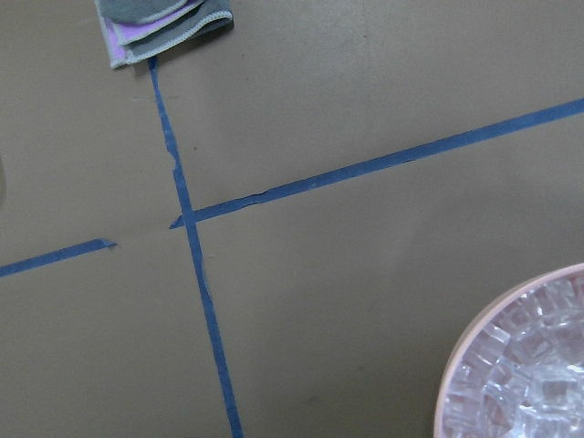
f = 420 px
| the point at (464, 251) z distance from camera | 325 mm |
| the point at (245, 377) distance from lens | 356 mm |
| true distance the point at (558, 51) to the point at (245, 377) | 355 mm |
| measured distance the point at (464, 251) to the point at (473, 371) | 94 mm |
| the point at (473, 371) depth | 268 mm |
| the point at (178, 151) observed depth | 372 mm |
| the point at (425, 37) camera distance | 334 mm |
